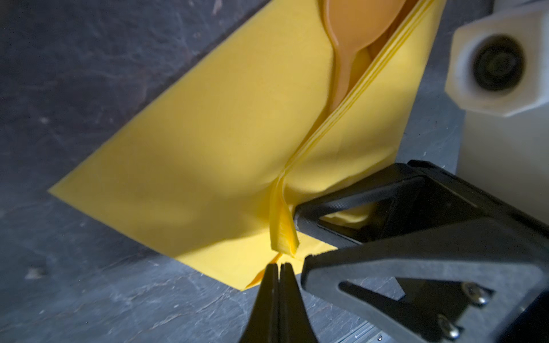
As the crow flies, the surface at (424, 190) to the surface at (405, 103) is 4.9 cm.
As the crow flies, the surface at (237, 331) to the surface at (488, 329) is 14.1 cm.
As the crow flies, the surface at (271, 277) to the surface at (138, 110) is 8.0 cm.
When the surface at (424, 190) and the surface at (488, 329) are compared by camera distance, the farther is the surface at (424, 190).
